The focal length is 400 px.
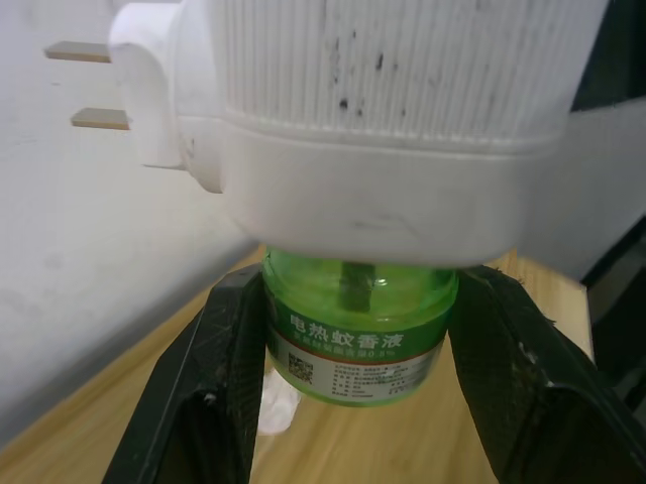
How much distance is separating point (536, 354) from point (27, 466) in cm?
21.6

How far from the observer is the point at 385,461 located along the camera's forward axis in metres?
0.211

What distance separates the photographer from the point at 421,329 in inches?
2.79

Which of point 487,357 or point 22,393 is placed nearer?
point 487,357

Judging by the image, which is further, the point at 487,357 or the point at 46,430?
the point at 46,430

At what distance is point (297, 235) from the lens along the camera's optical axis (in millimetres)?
56

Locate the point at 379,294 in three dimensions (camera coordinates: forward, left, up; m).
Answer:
(0.067, -0.009, -0.009)

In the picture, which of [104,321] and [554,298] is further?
[554,298]

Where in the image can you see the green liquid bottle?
(356, 337)

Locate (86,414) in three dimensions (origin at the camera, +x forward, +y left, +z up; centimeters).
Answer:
(19.6, 11.9, -8.7)

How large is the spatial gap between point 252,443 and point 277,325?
2.1 centimetres

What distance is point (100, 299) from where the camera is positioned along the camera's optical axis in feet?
0.728

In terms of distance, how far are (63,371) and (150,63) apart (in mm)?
223

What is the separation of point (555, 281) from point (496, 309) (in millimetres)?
382

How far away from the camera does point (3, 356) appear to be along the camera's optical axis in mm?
181

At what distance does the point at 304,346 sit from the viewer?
72 mm

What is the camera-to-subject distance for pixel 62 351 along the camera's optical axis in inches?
8.31

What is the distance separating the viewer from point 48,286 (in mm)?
190
